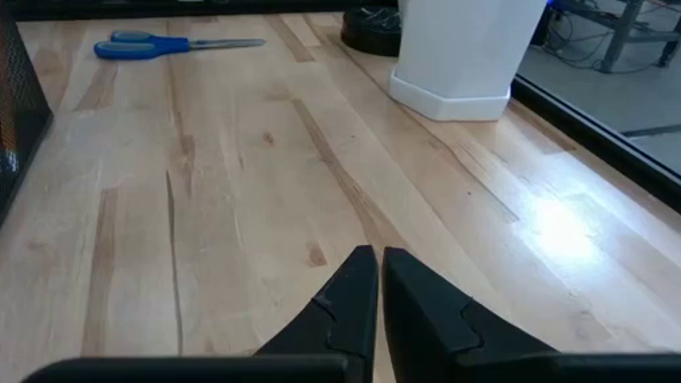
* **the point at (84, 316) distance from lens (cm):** 22.0
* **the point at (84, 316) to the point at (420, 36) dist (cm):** 33.1
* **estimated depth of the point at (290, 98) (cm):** 43.6
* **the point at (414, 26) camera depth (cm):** 38.6
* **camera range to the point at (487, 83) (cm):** 40.0
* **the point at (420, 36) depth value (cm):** 38.8
